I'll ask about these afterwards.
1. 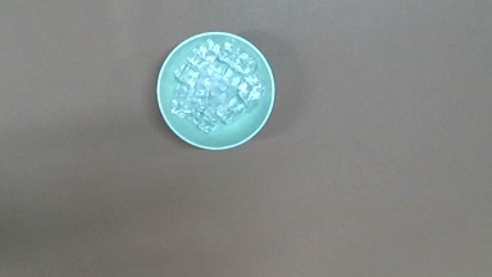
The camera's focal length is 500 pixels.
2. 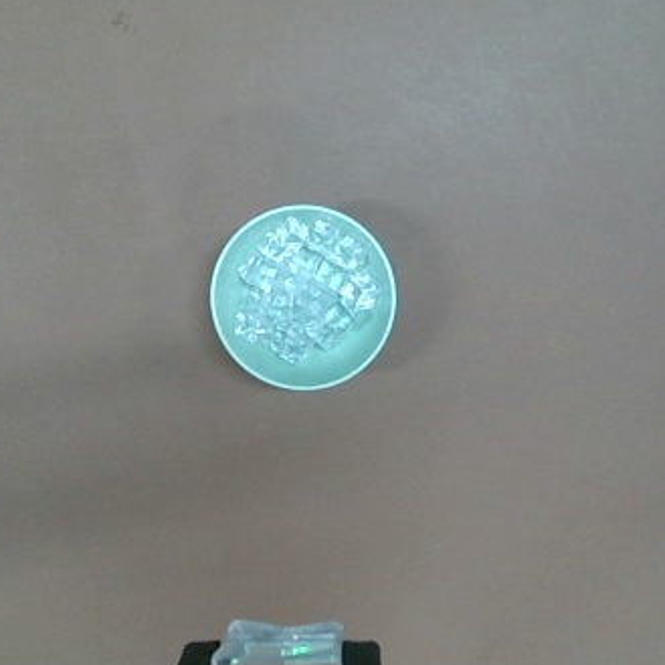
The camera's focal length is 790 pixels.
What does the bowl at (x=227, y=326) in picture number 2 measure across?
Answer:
Close to 136 mm.
